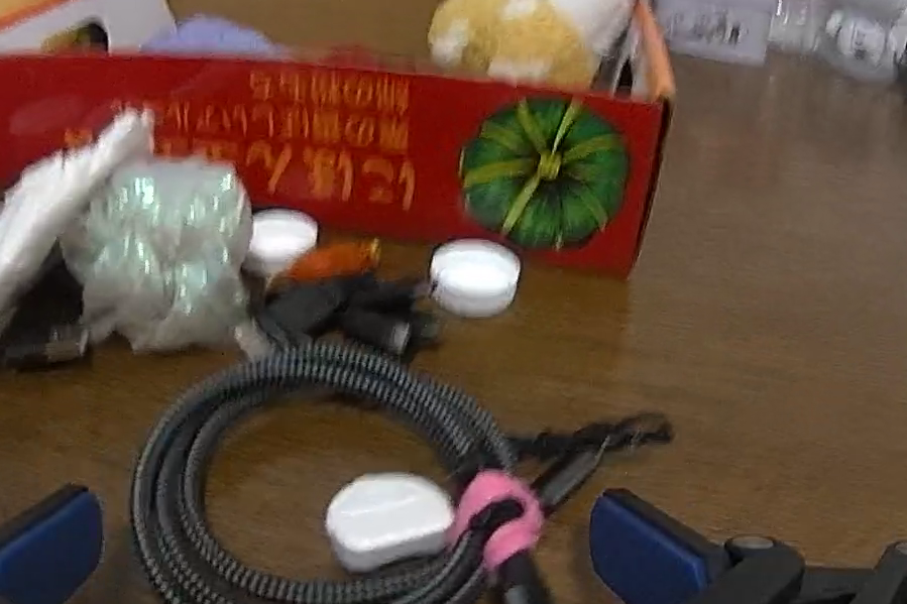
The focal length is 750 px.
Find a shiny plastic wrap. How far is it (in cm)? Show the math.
Pixel: (153, 255)
Endpoints: (156, 160), (156, 351)
Span in pixels = 351 − 160 = 191 px
True span ≈ 5.8 cm
Depth = focal length × true span ÷ span in pixels = 750 × 5.8 ÷ 191 = 22.8 cm
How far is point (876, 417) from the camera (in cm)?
20.2
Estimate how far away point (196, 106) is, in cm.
27.4
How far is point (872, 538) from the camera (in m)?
0.16
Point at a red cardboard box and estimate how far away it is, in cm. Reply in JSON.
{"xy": [349, 132], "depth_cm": 26.3}
